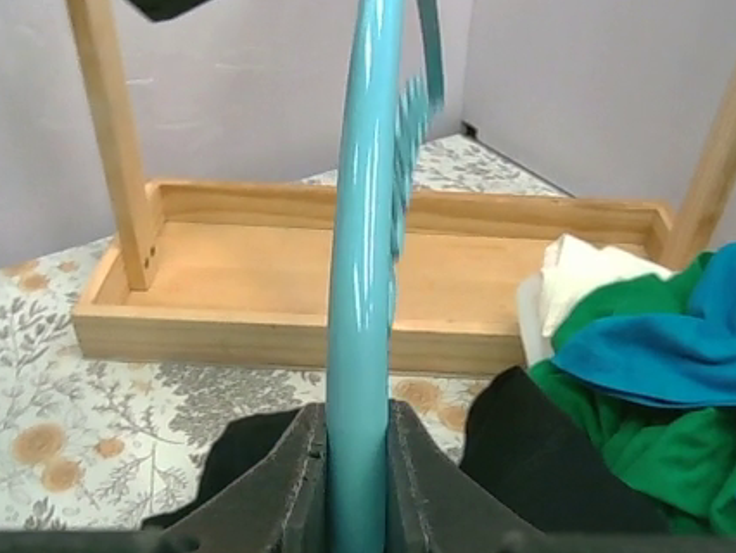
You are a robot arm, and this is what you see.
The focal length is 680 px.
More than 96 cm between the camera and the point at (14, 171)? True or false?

false

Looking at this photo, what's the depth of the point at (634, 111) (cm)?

78.8 cm, roughly.

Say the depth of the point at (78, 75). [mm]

Depth: 693 mm.

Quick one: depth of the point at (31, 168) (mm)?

I'd estimate 710 mm.

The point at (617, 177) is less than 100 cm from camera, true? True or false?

true

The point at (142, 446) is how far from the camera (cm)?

The depth is 51.7 cm.

